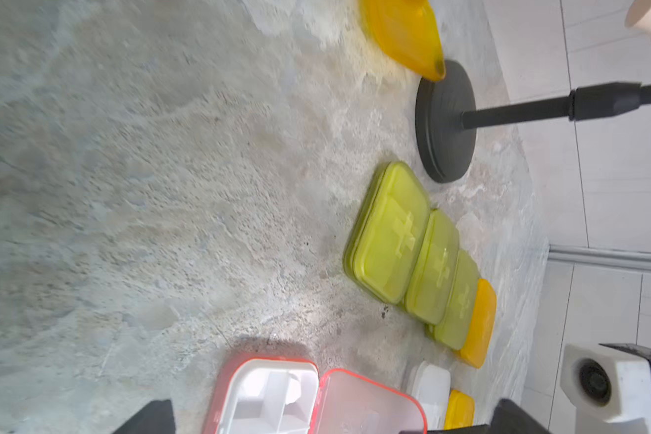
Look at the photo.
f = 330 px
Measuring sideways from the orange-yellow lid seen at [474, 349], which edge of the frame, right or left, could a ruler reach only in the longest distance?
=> left
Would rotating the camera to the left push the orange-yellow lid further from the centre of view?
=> yes
